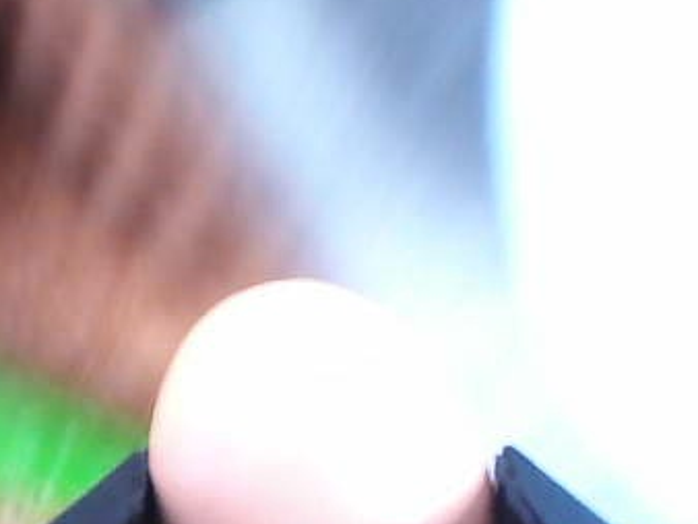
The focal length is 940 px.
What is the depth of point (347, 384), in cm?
11.2
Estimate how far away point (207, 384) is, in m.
0.12
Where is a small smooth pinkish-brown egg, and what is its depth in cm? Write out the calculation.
Position in the image: (321, 456)
Endpoints: (162, 518), (490, 503)
Size in pixels = sqrt((490 - 162)**2 + (518 - 503)**2) = 328 px
Real size ~ 4.0 cm
Distance from the camera = focal length * real size / size in pixels = 940 * 4.0 / 328 = 11.5 cm
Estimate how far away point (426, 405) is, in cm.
11.5
